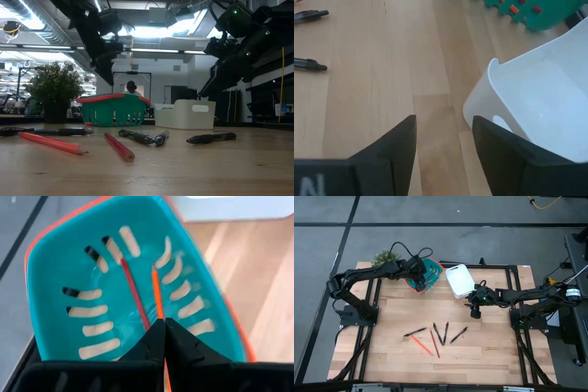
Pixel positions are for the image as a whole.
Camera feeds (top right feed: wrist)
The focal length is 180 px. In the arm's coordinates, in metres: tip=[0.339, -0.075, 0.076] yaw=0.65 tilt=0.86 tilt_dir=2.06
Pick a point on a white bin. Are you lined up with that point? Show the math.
White bin: pixel (539, 103)
Going straight down, the gripper lands at: (421, 152)
Offset right in the picture ≈ 0.156 m
Offset up in the picture ≈ 0.067 m
Picture right, in the arm's axes = (cos(yaw), sin(yaw)) = (cos(0.65), sin(0.65)) = (0.796, 0.605)
Picture up, in the arm's axes = (-sin(yaw), cos(yaw)) = (-0.605, 0.796)
Move = offset right × picture right + offset up × picture up = 0.156 × (0.796, 0.605) + 0.067 × (-0.605, 0.796) = (0.084, 0.148) m
Target = tip + move = (0.339, -0.075) + (0.084, 0.148) = (0.423, 0.073) m
Distance to move = √(0.084² + 0.148²) = 0.170 m
Lined up (within 0.02 m)? 0.170 ≥ 0.02, so no
